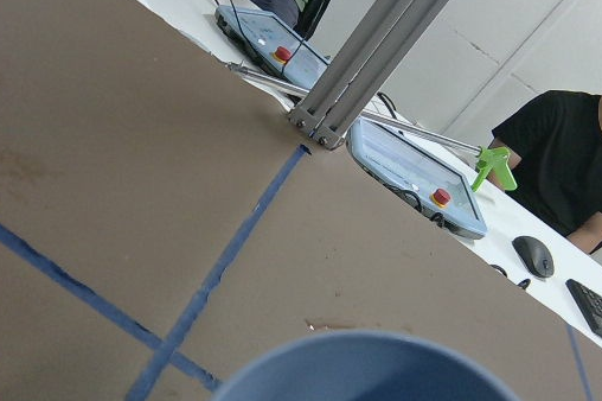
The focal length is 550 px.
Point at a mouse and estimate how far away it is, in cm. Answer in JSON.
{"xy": [533, 253], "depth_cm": 106.9}
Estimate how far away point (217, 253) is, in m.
0.40
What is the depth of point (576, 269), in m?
1.23
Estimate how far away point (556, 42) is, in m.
2.33
